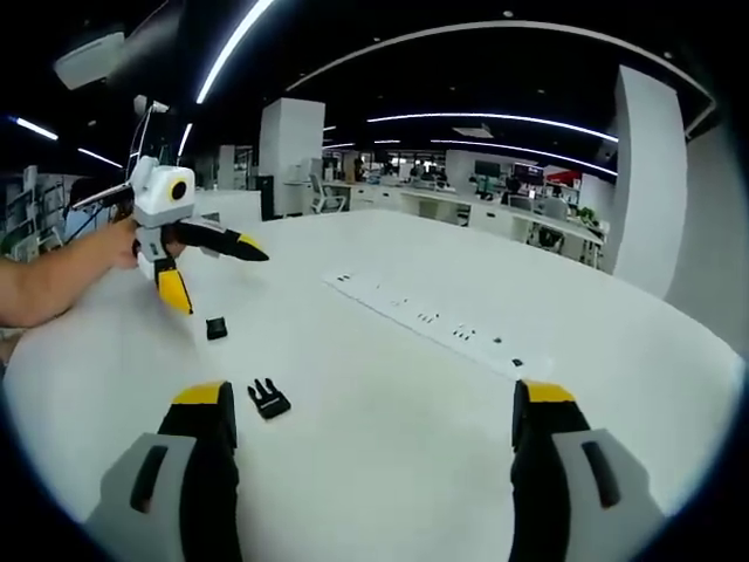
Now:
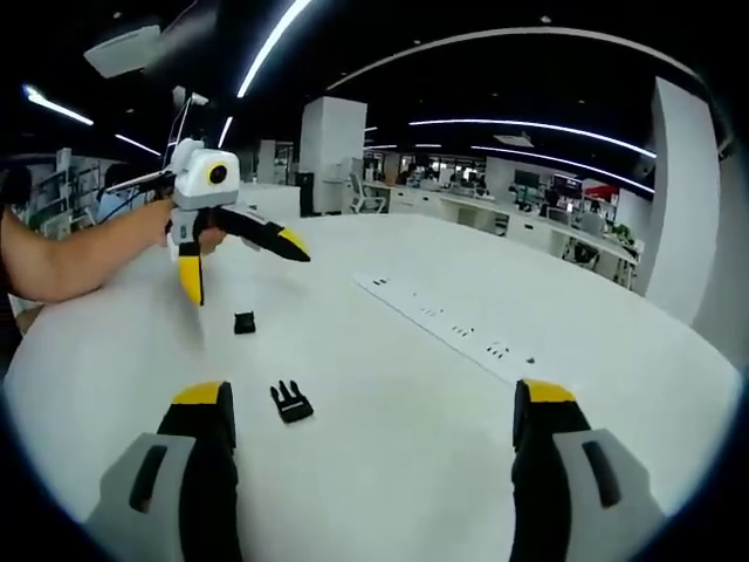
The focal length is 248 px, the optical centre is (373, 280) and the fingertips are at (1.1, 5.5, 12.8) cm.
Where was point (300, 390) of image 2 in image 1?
[275, 386]
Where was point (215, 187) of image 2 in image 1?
[176, 203]
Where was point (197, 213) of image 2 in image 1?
[160, 230]
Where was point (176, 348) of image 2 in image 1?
[153, 359]
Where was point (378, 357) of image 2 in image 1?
[349, 350]
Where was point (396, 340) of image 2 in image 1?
[364, 332]
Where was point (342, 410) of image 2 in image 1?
[322, 406]
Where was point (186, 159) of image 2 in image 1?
[146, 177]
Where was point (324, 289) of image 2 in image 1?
[291, 290]
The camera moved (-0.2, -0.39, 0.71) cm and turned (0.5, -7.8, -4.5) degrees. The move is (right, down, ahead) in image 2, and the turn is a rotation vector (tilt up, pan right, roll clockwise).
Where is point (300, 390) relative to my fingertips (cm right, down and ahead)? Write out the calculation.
Match in image 1: (275, 386)
Lens distortion: too large to triangulate
Depth ≈ 15.2 cm
Right of the camera ≈ -5.0 cm
Down from the camera ≈ 7.5 cm
Offset = (right, down, depth) − fingertips = (-5.0, 7.5, 15.2) − (1.1, 5.5, 12.8) = (-6.1, 2.0, 2.4) cm
Between the fingers? no
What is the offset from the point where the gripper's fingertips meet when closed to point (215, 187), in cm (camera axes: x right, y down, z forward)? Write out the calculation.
Match in image 1: (176, 203)
Lens distortion: too large to triangulate
Depth ≈ 18.7 cm
Right of the camera ≈ -14.8 cm
Down from the camera ≈ -8.7 cm
Offset = (right, down, depth) − fingertips = (-14.8, -8.7, 18.7) − (1.1, 5.5, 12.8) = (-15.9, -14.2, 5.9) cm
Between the fingers? no
